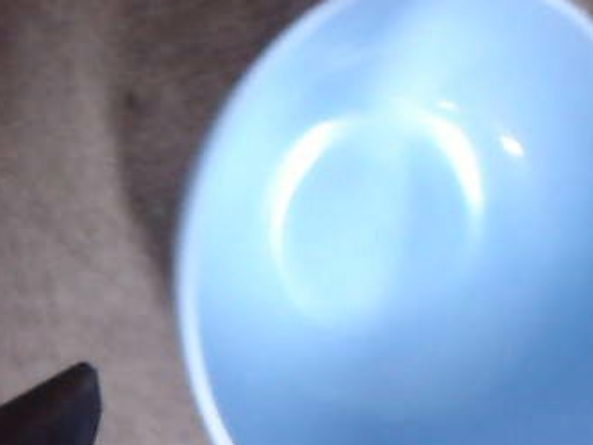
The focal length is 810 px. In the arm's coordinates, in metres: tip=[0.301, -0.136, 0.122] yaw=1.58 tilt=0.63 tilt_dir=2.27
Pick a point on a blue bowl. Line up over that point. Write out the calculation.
Blue bowl: at (431, 270)
Spot straight below the gripper: (245, 321)
Gap right in the image ≈ 0.061 m
Gap up in the image ≈ 0.008 m
Image right, in the arm's axes = (cos(yaw), sin(yaw)) = (cos(1.58), sin(1.58)) = (-0.009, 1.000)
Image up, in the arm's axes = (-sin(yaw), cos(yaw)) = (-1.000, -0.009)
Move = gap right × image right + gap up × image up = 0.061 × (-0.009, 1.000) + 0.008 × (-1.000, -0.009) = (-0.009, 0.061) m
Goal = tip + move = (0.301, -0.136) + (-0.009, 0.061) = (0.292, -0.075) m
Length of the move = √((-0.009)² + 0.061²) = 0.062 m
Lined up before the move (within 0.02 m)? 0.062 ≥ 0.02, so no
